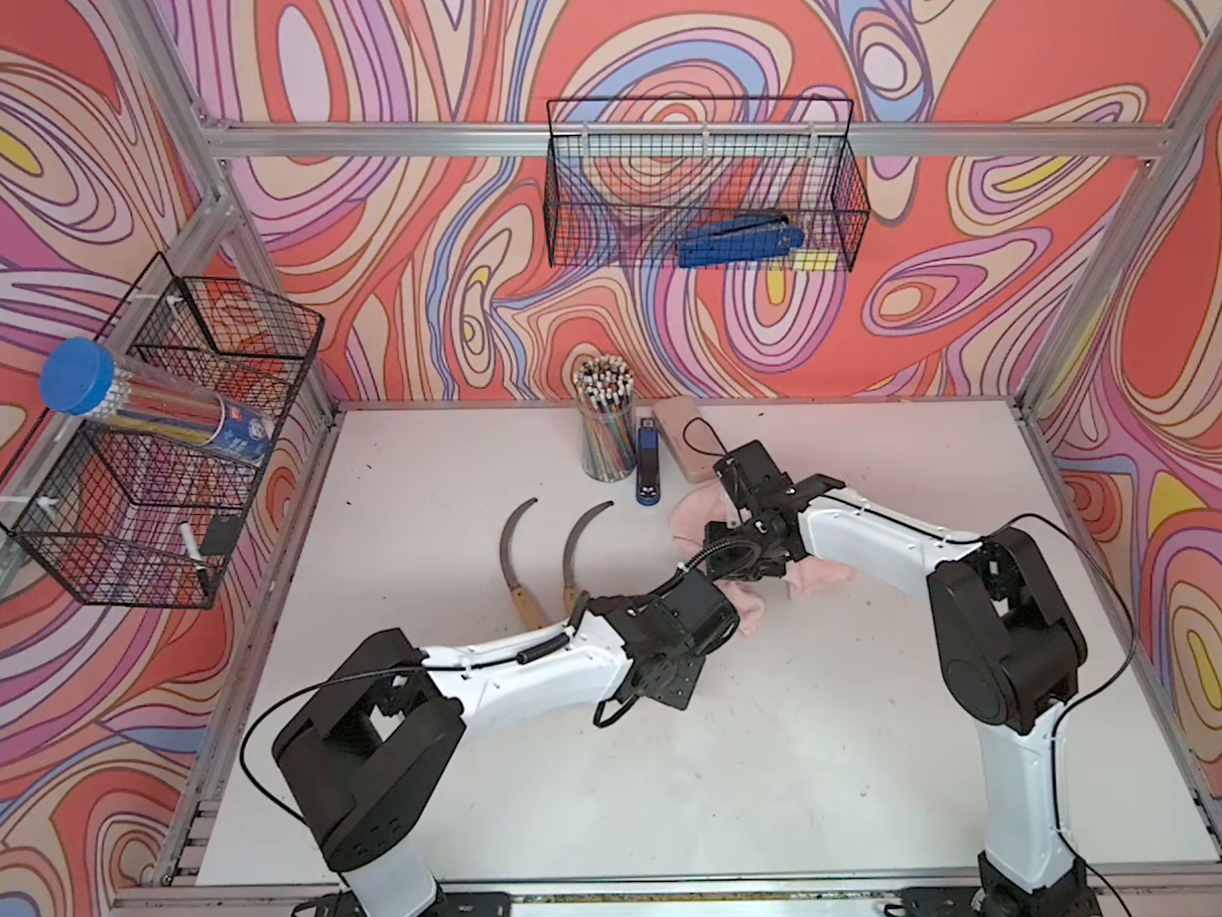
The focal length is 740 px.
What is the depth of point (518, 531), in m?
1.072
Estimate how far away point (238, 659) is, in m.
0.993
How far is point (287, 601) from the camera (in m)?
0.998
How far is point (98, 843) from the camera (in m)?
0.752
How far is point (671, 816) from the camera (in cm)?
82.3
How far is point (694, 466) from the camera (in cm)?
112.7
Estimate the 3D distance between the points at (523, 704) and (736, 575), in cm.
41.7
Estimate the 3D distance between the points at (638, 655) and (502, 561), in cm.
45.7
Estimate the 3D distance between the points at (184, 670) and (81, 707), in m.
0.170
